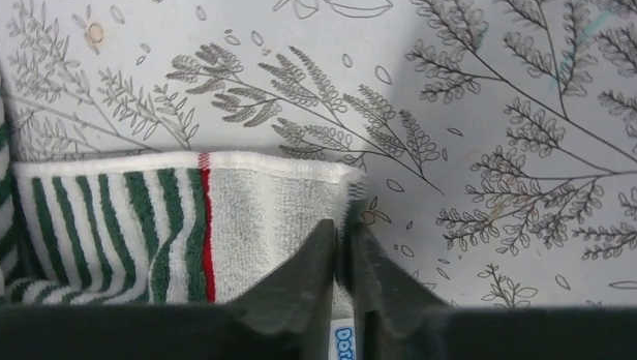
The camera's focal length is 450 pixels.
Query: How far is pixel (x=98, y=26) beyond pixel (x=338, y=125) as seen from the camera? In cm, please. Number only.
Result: 3.1
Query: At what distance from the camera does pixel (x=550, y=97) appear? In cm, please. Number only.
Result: 12.7
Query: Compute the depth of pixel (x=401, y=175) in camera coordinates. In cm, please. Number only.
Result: 15.0
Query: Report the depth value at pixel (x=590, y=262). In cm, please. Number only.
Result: 13.3
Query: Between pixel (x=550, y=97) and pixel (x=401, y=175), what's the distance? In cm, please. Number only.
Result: 5.1
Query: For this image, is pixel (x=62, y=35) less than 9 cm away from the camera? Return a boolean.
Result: false
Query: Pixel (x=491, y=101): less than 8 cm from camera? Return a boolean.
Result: false
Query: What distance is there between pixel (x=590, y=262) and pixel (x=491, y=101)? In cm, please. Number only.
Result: 5.8
